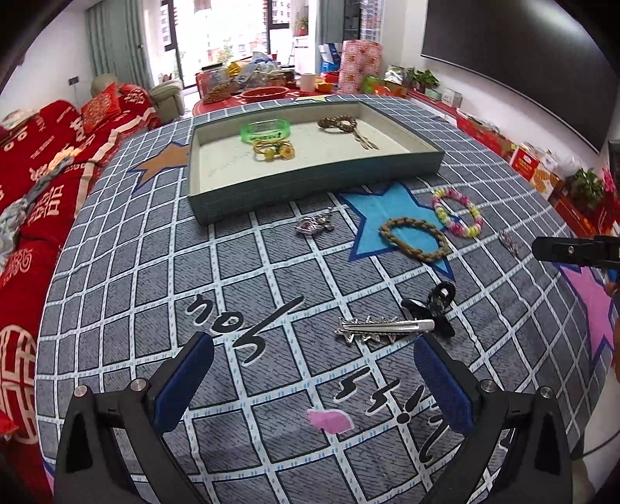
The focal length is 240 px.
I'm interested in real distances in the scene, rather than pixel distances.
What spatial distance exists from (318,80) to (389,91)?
1288 mm

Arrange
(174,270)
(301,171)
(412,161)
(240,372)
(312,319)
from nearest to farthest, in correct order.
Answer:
(240,372)
(312,319)
(174,270)
(301,171)
(412,161)

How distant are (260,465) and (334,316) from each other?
0.105 m

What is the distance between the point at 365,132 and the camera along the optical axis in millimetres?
332

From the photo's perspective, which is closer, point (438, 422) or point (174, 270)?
point (438, 422)

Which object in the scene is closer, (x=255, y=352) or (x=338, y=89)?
(x=255, y=352)

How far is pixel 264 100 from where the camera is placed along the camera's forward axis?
678mm

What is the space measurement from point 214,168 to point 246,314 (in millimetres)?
201

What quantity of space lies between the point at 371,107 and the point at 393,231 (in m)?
0.278

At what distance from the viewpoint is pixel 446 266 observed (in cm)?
17.8

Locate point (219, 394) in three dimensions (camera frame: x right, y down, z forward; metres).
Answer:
(-0.055, 0.076, 0.119)

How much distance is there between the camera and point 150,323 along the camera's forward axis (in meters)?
0.144

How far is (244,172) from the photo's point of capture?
0.249 metres

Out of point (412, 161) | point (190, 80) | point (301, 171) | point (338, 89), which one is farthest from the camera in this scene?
point (190, 80)

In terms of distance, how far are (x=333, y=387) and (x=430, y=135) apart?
1.436 ft

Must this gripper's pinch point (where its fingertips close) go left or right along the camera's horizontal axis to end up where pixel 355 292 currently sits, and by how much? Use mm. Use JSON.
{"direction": "right", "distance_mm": 30}

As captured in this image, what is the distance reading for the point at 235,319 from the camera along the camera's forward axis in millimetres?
150

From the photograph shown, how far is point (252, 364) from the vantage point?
0.433 feet

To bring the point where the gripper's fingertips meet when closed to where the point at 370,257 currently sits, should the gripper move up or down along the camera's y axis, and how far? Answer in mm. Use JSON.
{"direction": "up", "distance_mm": 41}

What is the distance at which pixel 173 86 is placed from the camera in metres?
1.561

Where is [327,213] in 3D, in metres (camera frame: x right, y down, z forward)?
(0.013, -0.047, 0.211)

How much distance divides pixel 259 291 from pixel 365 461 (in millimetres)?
129

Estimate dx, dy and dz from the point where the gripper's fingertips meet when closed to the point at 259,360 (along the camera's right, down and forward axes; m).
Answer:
(-0.032, 0.023, 0.003)

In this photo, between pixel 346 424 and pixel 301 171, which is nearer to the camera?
pixel 346 424

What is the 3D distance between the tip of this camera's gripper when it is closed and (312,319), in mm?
20

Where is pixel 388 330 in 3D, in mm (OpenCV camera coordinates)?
(47, 41, 140)

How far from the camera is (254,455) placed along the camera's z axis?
98 millimetres
